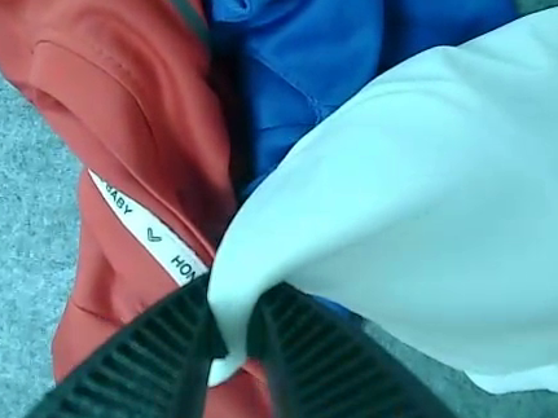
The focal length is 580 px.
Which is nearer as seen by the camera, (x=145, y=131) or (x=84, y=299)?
(x=145, y=131)

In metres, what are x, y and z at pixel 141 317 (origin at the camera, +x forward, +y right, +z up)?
(0.111, -0.026, -0.020)

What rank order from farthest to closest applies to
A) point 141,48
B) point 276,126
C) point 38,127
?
point 38,127 → point 276,126 → point 141,48

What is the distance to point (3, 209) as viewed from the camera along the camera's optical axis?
266mm

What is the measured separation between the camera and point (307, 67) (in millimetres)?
185

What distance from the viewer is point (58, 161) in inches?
10.18

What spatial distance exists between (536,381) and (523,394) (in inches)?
0.69

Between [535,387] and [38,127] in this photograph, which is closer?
[535,387]

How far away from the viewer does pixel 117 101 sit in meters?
0.165

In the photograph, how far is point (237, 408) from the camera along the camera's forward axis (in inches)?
8.32

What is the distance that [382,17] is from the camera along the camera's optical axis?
0.181 m

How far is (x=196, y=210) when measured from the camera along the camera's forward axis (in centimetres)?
18.0

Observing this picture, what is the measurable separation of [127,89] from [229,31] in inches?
1.52

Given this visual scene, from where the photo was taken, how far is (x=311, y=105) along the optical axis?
0.187 meters

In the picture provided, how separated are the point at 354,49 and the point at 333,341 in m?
0.107

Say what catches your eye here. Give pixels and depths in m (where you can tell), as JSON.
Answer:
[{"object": "red shirt", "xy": [86, 35], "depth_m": 0.164}, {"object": "white shirt", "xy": [487, 192]}]

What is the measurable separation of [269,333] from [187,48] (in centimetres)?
9.1

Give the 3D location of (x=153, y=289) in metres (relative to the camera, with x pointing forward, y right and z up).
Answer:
(0.179, -0.038, -0.024)
